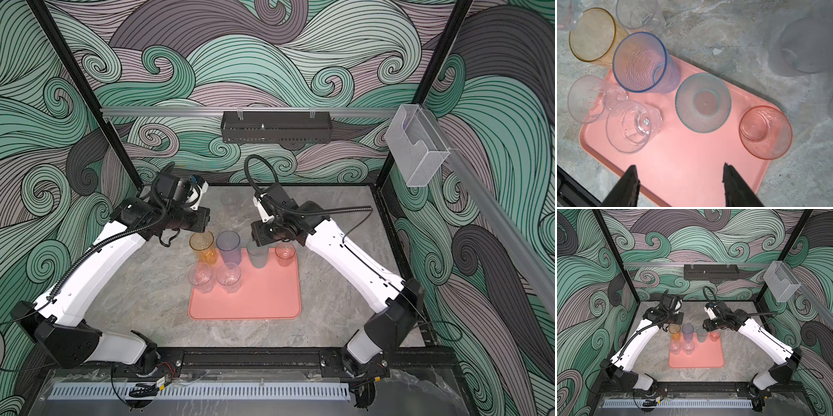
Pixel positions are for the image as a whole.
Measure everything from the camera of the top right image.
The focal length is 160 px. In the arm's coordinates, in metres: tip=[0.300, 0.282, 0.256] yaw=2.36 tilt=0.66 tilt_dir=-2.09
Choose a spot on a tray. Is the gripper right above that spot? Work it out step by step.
Tray: at (692, 177)
Where the gripper would land: (700, 129)
Offset right in the image: about -0.019 m
Offset up in the image: about -0.088 m
Image right, in the arm's axes = (cos(yaw), sin(yaw)) = (cos(2.36), sin(2.36)) = (-0.710, 0.704)
Image up, in the arm's axes = (-sin(yaw), cos(yaw)) = (-0.704, -0.710)
Move = offset right * image right + offset up * image up = -0.019 * (-0.710, 0.704) + (-0.088) * (-0.704, -0.710) = (0.075, 0.049) m
Target = tip + move = (0.300, 0.282) + (0.075, 0.049) = (0.375, 0.331) m
Length of the move = sqrt(0.075^2 + 0.049^2) = 0.090 m
Lined up (within 0.02 m)? 0.090 >= 0.02, so no
